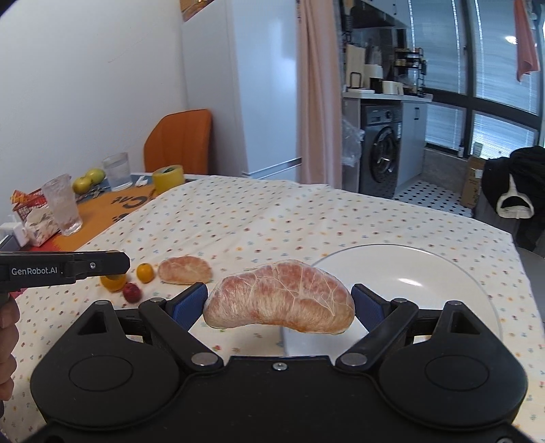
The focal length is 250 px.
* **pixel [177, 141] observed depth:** 1146 millimetres
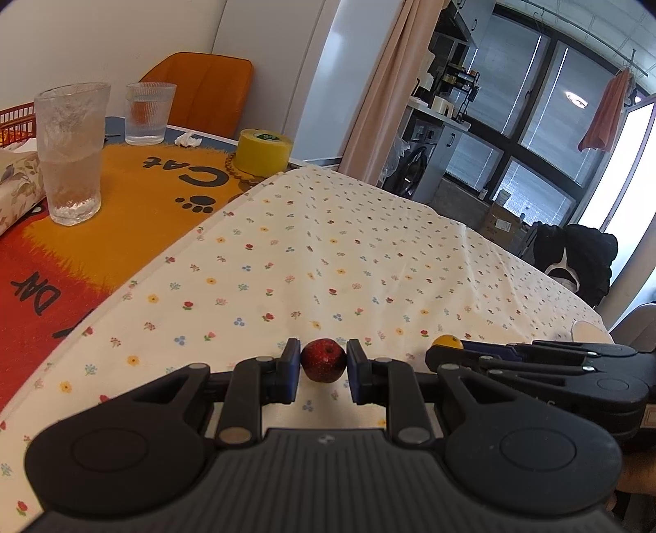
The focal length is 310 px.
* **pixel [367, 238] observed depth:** 346 millimetres
